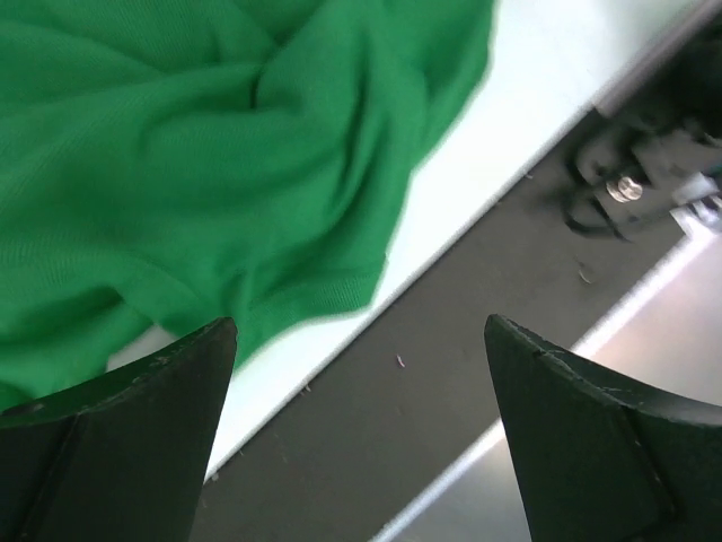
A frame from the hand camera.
Question: Give the depth of the spot at (159,341) relative to the camera.
Answer: Roughly 23 cm.

Question: Give the depth of the green cloth at (203,158) relative to the camera.
Answer: Roughly 18 cm.

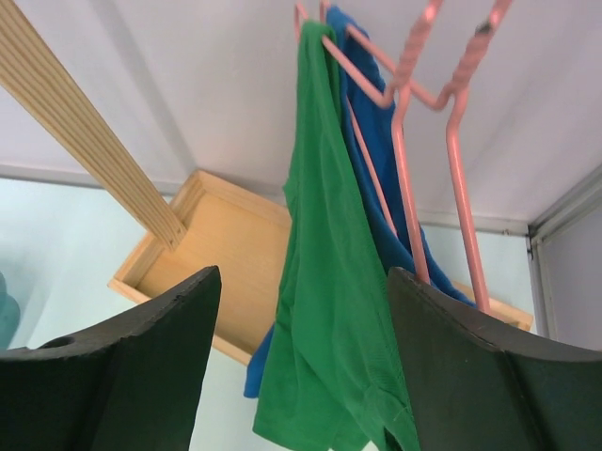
Question: Give the depth of the spot at (55,40) relative to the camera.
Answer: Roughly 43 cm.

Question: Give the depth of the spot at (209,85) relative to the camera.
Answer: Roughly 46 cm.

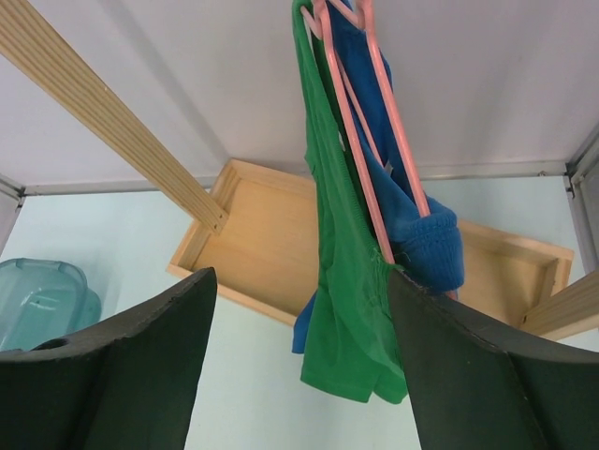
Question: Give the depth of the spot at (299,100) relative to the camera.
Answer: Roughly 53 cm.

Question: Give the depth of the spot at (581,303) relative to the camera.
Answer: Roughly 33 cm.

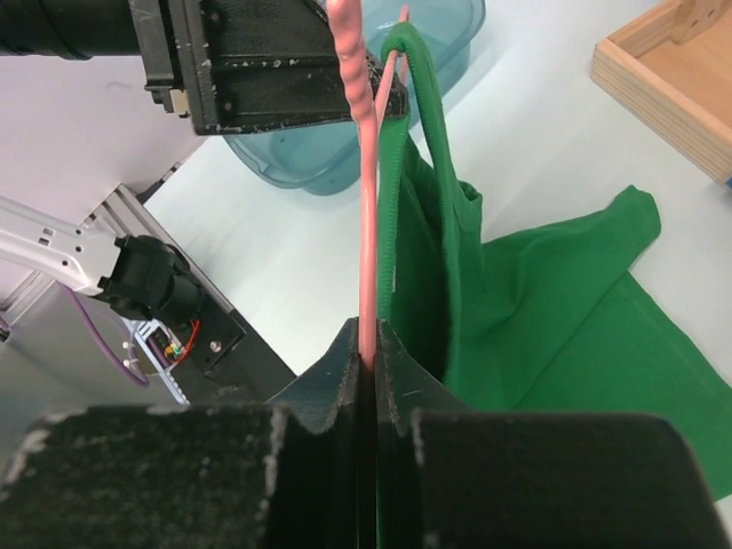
Question: Give the depth of the spot at (260,253) relative to the camera.
Answer: Roughly 61 cm.

Question: Give the depth of the spot at (62,493) relative to the camera.
Answer: Roughly 3 cm.

